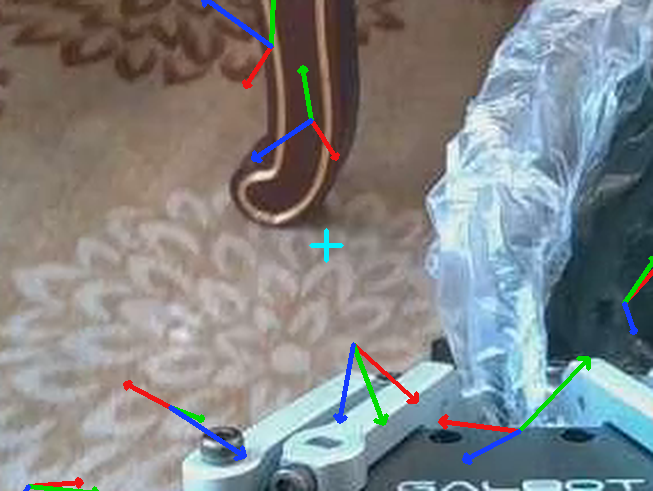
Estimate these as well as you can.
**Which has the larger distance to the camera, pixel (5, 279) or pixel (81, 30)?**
pixel (81, 30)

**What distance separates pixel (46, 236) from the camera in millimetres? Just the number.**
809

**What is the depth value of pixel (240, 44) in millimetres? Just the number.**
1076

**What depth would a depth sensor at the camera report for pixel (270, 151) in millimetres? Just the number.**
806

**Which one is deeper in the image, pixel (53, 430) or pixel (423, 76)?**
pixel (423, 76)

